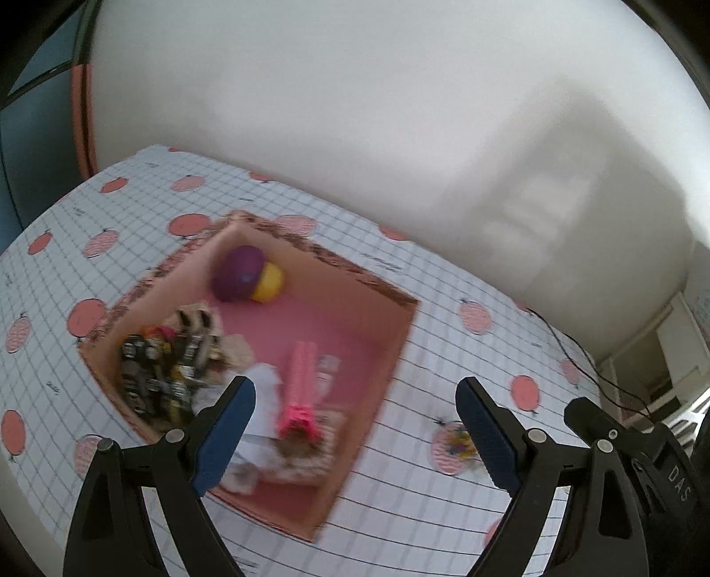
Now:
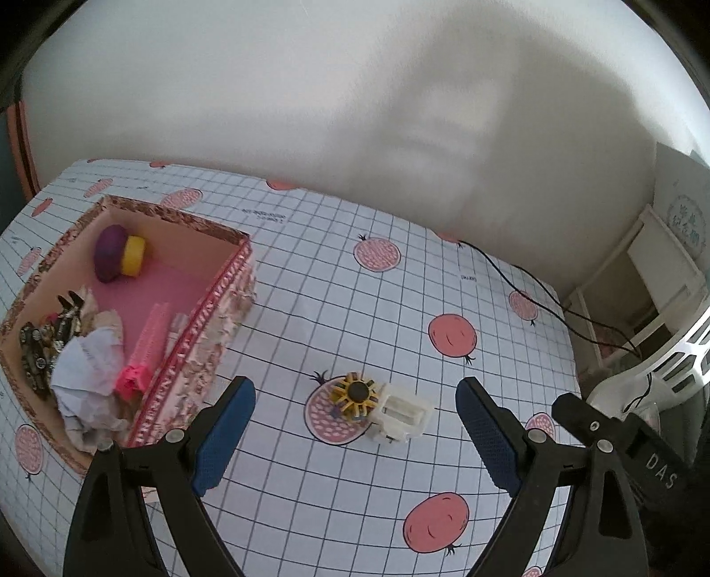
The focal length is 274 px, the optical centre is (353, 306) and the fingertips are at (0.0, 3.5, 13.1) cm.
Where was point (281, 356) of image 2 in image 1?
[412, 402]
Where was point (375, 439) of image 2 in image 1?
[476, 471]
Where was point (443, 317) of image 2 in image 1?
[519, 377]
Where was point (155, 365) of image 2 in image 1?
[314, 407]
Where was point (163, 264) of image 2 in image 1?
[297, 298]
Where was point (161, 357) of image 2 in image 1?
[316, 397]
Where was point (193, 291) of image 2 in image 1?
[337, 334]
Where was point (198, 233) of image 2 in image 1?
[357, 283]
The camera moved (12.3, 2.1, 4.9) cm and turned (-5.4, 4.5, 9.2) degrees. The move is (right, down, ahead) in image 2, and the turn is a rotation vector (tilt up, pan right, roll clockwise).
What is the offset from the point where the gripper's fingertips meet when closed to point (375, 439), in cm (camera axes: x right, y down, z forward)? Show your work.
Same point in image 1: (476, 471)
Lens distortion: too large to triangulate
Estimated depth ≈ 22.0 cm
Right of the camera ≈ 1.9 cm
Down from the camera ≈ 11.7 cm
Offset = (right, down, depth) - fingertips = (1.9, 11.7, 22.0) - (0.0, 3.5, 13.1) = (1.9, 8.2, 8.9) cm
Is that point where the fingertips would close? no
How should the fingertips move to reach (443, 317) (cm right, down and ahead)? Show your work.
Same point in image 1: (519, 377)
Lens distortion: too large to triangulate
Estimated depth ≈ 31.9 cm
Right of the camera ≈ 10.9 cm
Down from the camera ≈ 1.3 cm
Offset = (right, down, depth) - fingertips = (10.9, 1.3, 31.9) - (0.0, 3.5, 13.1) = (10.9, -2.2, 18.8) cm
Is that point where the fingertips would close? no
